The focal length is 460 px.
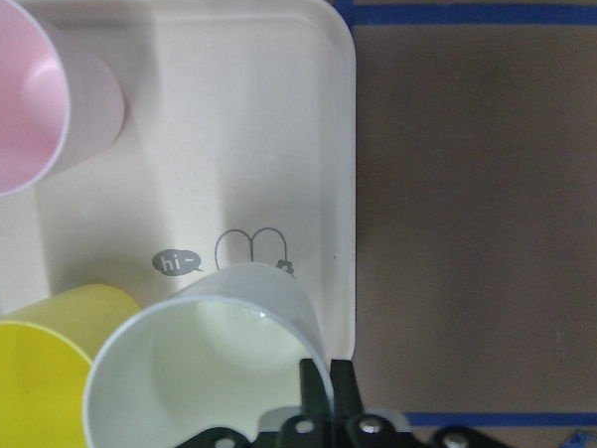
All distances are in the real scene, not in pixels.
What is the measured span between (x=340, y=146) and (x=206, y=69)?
83 mm

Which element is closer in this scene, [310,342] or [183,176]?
[310,342]

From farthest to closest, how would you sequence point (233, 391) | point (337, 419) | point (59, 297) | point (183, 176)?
point (183, 176) > point (59, 297) > point (233, 391) > point (337, 419)

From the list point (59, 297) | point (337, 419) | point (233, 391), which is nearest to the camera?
point (337, 419)

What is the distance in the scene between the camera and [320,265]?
10.49 inches

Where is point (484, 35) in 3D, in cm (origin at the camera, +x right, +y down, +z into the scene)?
(9.8, -9.9, 24.0)

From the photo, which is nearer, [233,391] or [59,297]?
[233,391]

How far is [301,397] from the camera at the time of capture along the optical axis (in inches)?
5.29

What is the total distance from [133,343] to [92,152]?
101mm

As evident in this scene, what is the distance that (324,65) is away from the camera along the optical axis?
0.792ft

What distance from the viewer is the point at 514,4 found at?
237 millimetres

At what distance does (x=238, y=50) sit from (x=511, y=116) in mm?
151

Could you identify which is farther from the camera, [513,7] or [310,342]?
[513,7]

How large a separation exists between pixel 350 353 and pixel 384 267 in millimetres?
56

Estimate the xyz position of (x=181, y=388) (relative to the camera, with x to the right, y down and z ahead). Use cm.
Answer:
(-5.0, 7.1, 19.7)

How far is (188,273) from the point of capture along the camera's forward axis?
268 millimetres

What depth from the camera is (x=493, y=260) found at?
0.267 m

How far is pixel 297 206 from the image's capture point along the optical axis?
259 millimetres

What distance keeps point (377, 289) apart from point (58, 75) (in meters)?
0.210

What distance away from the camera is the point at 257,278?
0.186 meters

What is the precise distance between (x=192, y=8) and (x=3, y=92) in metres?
0.101

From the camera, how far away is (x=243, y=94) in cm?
24.6

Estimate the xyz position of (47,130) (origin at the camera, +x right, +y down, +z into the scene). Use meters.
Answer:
(-0.132, -0.049, 0.239)
